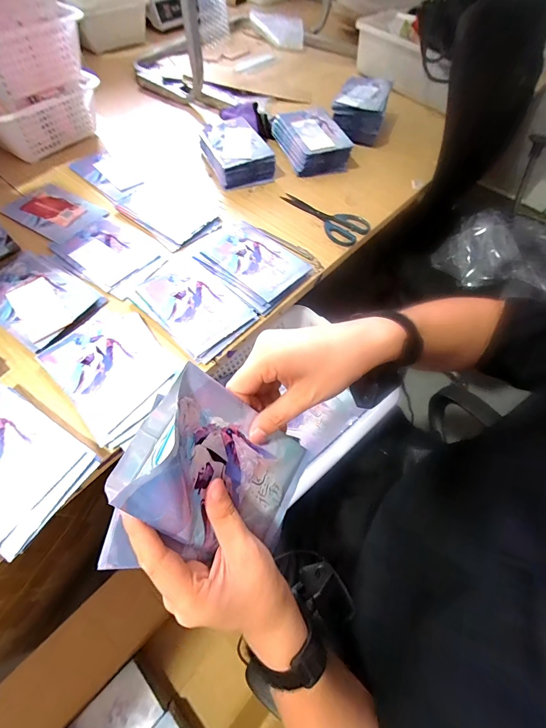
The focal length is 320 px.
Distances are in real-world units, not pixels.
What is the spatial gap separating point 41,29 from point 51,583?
1.170 m

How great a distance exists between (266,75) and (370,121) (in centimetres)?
49.3

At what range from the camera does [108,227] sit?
623 millimetres

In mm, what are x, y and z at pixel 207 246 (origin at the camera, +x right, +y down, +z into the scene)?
(-120, -213, 587)

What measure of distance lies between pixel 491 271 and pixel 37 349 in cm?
108.8

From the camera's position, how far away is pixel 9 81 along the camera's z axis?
2.051 ft

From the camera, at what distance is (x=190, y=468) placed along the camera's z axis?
249mm

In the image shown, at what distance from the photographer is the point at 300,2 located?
1.471 meters

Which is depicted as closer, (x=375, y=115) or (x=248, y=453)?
(x=248, y=453)

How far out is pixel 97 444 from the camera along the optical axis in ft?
1.364

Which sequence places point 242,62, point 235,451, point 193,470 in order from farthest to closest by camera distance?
point 242,62, point 235,451, point 193,470

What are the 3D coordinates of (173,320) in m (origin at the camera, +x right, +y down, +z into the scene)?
(-0.156, -0.069, 0.505)

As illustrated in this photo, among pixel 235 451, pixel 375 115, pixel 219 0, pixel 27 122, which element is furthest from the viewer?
pixel 219 0

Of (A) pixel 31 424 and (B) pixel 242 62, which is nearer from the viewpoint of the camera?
(A) pixel 31 424

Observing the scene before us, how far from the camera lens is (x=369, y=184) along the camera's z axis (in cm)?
77.4

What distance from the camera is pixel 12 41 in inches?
23.60

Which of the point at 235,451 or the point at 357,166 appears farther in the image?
the point at 357,166

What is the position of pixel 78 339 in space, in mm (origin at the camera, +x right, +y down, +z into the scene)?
(-292, -37, 483)

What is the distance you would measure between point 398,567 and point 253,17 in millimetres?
1732

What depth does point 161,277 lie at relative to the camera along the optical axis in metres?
0.552

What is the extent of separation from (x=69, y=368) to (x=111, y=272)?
0.199 m

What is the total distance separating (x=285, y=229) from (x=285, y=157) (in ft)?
0.802

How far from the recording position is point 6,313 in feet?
1.641
